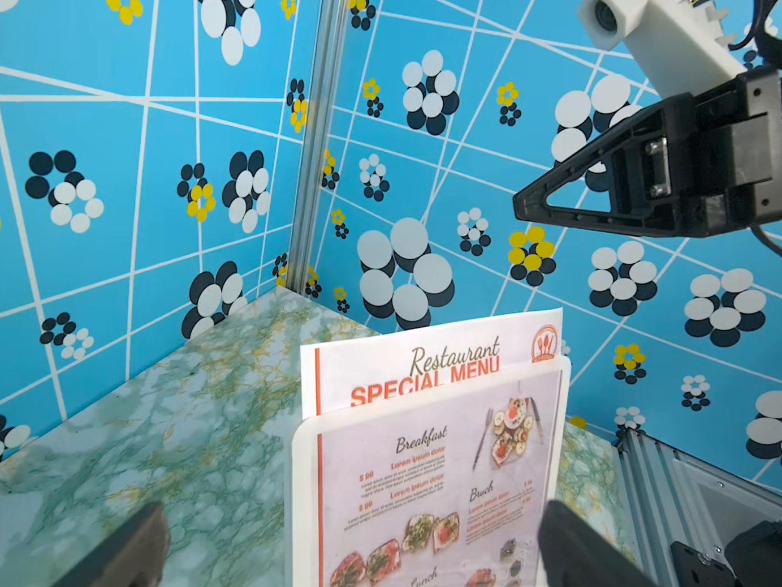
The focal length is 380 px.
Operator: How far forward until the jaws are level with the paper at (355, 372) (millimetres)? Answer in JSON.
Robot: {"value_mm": 94}
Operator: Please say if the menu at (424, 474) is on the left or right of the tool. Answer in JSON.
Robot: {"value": "right"}
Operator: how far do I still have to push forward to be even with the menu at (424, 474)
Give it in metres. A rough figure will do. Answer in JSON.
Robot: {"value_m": 0.10}
